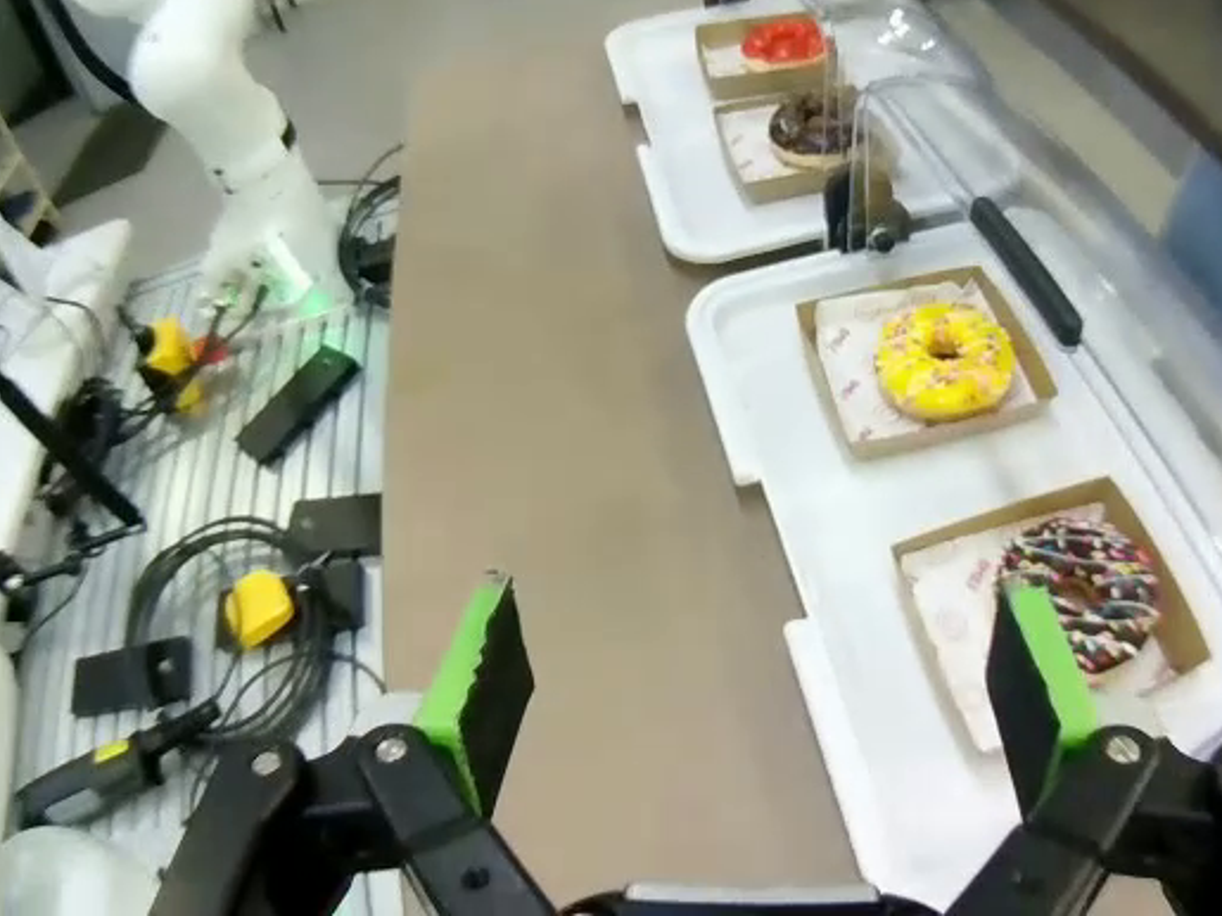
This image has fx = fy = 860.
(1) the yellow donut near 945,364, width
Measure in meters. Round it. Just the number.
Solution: 0.09
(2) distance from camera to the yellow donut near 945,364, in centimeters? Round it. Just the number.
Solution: 54
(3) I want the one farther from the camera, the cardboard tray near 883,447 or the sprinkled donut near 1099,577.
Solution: cardboard tray
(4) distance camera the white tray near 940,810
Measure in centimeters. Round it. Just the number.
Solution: 39
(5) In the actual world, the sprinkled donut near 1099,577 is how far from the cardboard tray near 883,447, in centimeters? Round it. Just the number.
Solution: 16
